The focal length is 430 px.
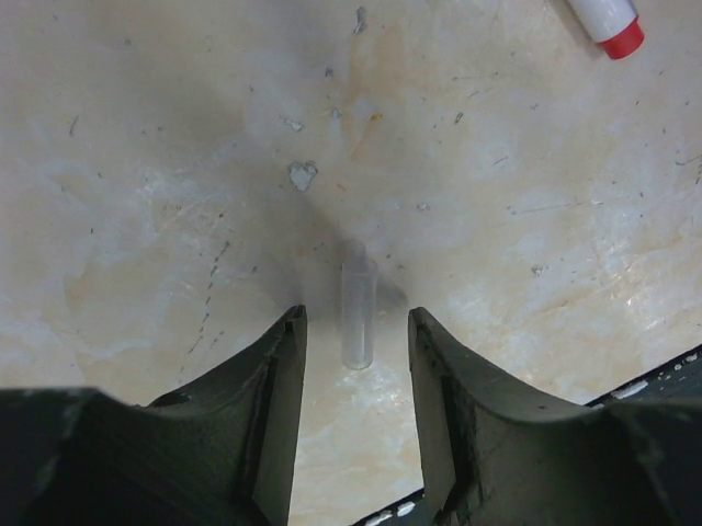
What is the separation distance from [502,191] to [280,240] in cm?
7.3

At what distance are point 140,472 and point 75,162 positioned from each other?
10.6 centimetres

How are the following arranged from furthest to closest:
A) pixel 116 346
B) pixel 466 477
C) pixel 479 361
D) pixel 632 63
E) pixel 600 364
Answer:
1. pixel 600 364
2. pixel 116 346
3. pixel 632 63
4. pixel 479 361
5. pixel 466 477

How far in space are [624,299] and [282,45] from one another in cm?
15.3

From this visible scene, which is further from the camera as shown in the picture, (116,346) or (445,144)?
(116,346)

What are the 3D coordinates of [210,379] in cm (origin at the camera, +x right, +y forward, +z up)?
(-3.0, 8.6, -2.3)

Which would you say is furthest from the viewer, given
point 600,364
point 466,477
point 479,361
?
point 600,364

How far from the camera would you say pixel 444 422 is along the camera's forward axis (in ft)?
0.266

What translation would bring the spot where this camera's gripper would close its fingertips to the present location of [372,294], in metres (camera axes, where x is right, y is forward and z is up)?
(0.005, 0.002, 0.008)

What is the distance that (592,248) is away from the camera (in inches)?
5.97

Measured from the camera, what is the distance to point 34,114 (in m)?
0.110

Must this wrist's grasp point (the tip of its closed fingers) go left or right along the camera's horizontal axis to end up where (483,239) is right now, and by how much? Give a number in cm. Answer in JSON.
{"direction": "right", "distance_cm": 4.2}

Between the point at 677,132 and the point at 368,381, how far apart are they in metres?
0.137

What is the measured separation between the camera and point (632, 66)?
12.1cm

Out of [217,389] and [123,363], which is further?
[123,363]

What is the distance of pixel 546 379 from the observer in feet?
0.605

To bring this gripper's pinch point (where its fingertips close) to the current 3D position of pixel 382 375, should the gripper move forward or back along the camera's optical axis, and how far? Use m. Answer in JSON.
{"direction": "forward", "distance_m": 0.023}

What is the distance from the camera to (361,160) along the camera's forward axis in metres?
0.126

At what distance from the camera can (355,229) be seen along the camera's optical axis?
13.8 centimetres

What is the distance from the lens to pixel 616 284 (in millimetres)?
162

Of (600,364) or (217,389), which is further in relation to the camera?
(600,364)

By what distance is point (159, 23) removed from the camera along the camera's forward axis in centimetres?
10.3

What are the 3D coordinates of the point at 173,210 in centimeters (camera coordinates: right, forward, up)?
(-5.5, 12.8, 1.6)

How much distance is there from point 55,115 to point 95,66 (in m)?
0.018

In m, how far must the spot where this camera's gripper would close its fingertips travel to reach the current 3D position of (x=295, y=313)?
0.024

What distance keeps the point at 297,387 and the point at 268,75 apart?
0.085 metres

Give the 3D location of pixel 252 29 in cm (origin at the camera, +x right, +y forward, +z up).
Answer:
(-2.6, 10.6, 5.9)
